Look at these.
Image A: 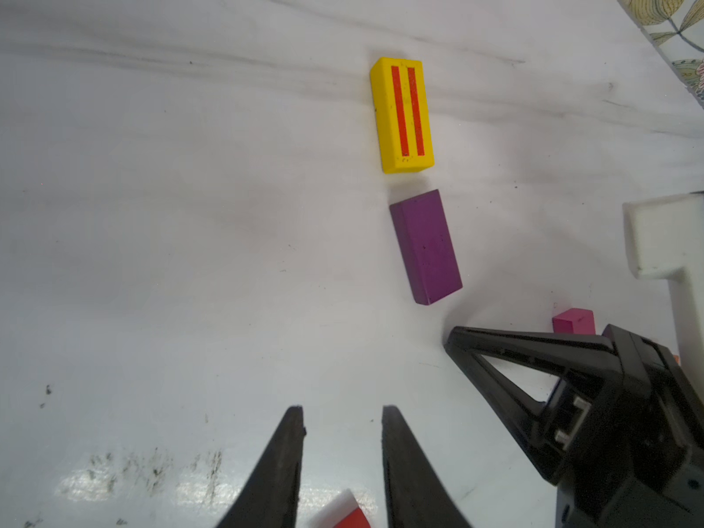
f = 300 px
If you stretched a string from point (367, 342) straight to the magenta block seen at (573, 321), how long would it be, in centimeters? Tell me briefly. roughly 16.8 cm
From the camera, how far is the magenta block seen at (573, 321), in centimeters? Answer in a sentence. I'd estimate 22.9 cm.
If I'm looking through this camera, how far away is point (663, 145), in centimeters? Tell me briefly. 31.2 cm, roughly.
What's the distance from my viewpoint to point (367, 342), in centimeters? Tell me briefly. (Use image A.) Maybe 17.4 cm.
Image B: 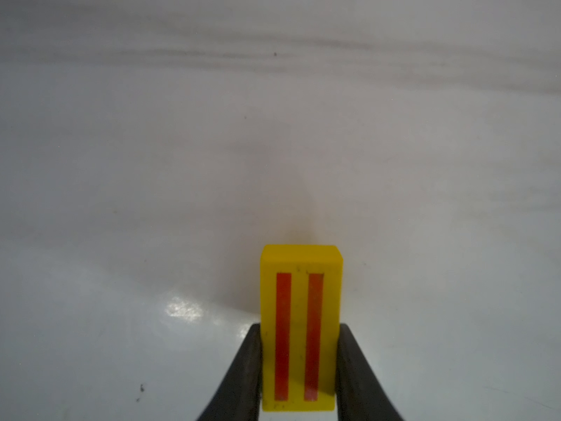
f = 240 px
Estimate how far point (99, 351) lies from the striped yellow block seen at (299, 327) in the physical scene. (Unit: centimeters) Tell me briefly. Close to 8.9 cm.
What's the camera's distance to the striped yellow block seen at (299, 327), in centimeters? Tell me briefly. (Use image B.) Roughly 7.9 cm.
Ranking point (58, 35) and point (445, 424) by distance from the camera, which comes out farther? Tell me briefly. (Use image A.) Point (445, 424), by depth.
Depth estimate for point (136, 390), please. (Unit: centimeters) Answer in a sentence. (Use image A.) The camera is 12.8 cm from point (136, 390).
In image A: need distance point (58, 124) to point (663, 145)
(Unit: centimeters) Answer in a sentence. It comes to 48.7 cm.
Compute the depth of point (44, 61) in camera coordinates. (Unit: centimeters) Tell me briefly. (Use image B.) Roughly 8.7 cm.
